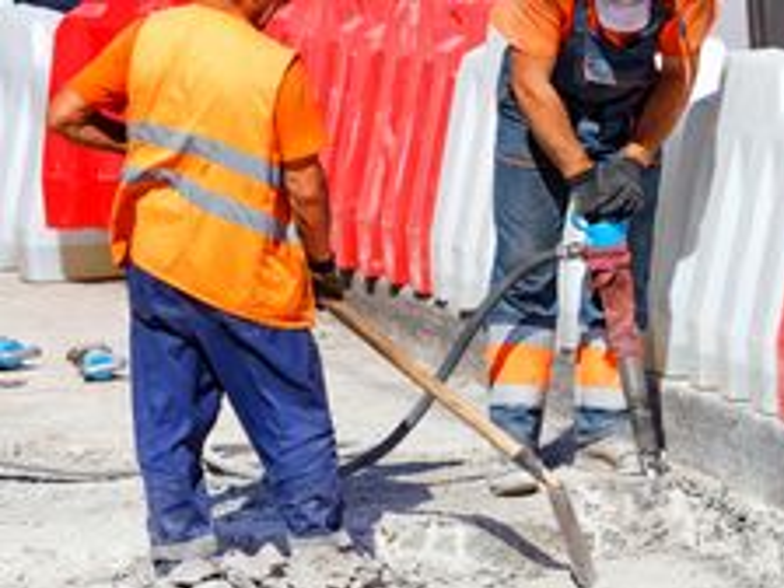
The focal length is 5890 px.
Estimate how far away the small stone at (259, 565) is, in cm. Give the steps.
Edge pixels: (224, 565), (287, 561)
Actual span ≈ 15.2 cm
Span in pixels = √((287 - 224)² + (565 - 561)²) = 63 px
Distance from the camera = focal length × actual span / span in pixels = 5890 × 15.2 / 63 = 1421.1 cm
